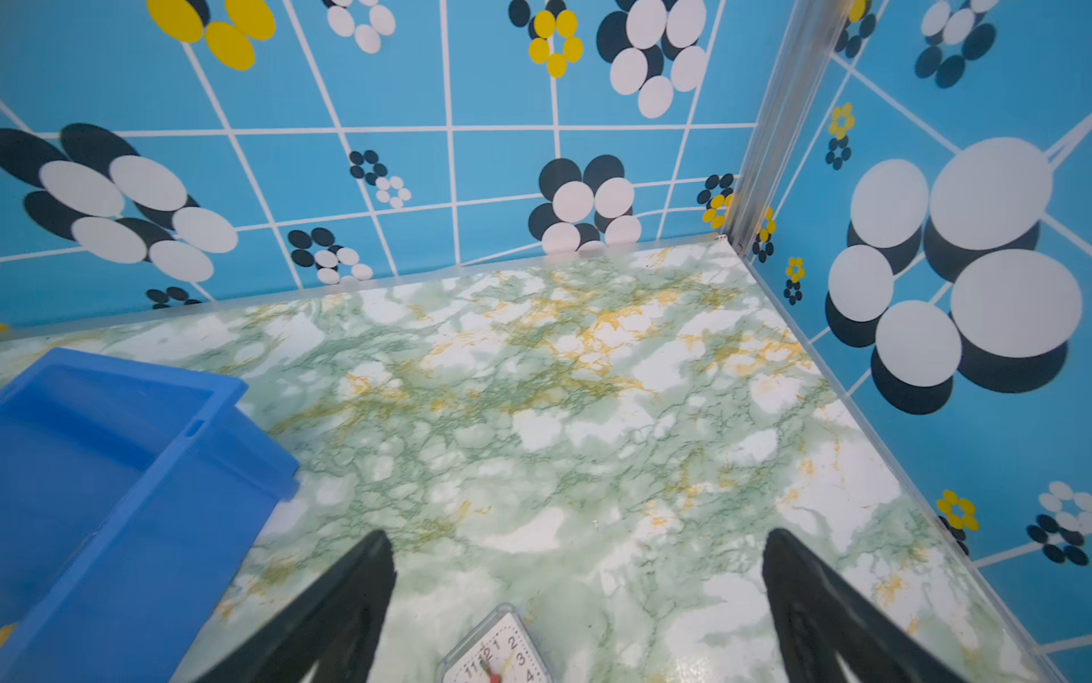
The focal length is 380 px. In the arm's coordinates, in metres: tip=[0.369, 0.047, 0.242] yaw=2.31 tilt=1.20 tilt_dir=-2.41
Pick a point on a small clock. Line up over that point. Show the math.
Small clock: at (502, 650)
Where the gripper would land: (559, 646)
Error right in the image ≈ -0.037 m
Error up in the image ≈ -0.004 m
Image right, in the arm's axes = (cos(yaw), sin(yaw)) = (cos(2.31), sin(2.31)) = (-0.674, 0.739)
Image up, in the arm's axes = (-sin(yaw), cos(yaw)) = (-0.739, -0.674)
Move = error right * image right + error up * image up = -0.037 * (-0.674, 0.739) + (-0.004) * (-0.739, -0.674) = (0.028, -0.025) m
New position = tip + move = (0.369, 0.047) + (0.028, -0.025) = (0.397, 0.022) m
Distance to move = sqrt(0.028^2 + (-0.025)^2) = 0.038 m
Already lined up (within 0.02 m)? 0.038 >= 0.02, so no
